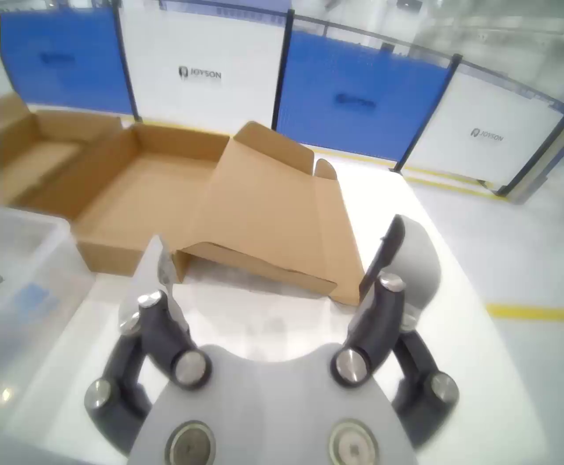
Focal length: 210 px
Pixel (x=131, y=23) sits 5.7 ft from the camera.
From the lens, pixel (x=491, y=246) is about 6.1 ft away.
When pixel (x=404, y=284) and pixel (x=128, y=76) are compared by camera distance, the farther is pixel (x=128, y=76).
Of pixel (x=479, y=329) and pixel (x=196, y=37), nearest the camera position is pixel (x=479, y=329).
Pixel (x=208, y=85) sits 6.7 ft from the camera.
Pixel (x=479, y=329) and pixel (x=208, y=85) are 8.2 ft apart.
